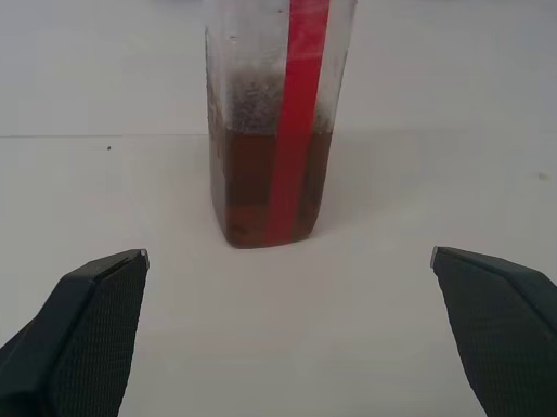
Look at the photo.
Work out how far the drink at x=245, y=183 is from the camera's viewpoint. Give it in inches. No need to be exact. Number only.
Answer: 7
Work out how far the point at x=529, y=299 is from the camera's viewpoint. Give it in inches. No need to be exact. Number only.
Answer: 3
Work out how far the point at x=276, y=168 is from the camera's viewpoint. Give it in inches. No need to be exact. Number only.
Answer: 7
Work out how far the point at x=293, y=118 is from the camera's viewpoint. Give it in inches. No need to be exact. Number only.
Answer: 6
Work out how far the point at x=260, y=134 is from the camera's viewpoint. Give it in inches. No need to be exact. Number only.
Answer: 6
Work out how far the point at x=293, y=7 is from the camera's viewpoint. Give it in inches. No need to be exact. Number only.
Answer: 5
